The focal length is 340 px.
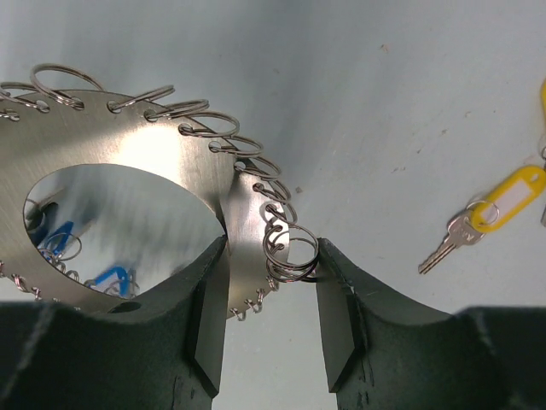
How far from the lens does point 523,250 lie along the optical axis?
21.9cm

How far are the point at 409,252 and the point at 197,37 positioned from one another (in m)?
0.179

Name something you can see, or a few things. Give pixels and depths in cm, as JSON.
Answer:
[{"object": "yellow-tagged key", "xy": [486, 218], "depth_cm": 20.6}]

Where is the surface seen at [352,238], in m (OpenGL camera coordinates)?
(0.049, -0.020, -0.214)

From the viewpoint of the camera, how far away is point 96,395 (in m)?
0.041

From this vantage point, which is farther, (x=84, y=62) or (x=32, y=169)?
(x=84, y=62)

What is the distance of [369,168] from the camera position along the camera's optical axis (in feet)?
0.634

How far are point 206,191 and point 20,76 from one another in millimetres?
121

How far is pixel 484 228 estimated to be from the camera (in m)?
0.209

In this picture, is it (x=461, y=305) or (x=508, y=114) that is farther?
(x=461, y=305)

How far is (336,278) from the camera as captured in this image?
0.318 feet

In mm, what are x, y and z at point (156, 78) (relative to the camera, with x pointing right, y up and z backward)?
(-62, 66, -171)

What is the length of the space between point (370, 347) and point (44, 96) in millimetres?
145

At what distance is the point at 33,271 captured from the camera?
157 mm

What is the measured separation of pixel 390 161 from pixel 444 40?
0.065 metres

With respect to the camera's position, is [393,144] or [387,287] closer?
[387,287]

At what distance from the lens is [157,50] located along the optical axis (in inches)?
6.51

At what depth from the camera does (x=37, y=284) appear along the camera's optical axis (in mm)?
161
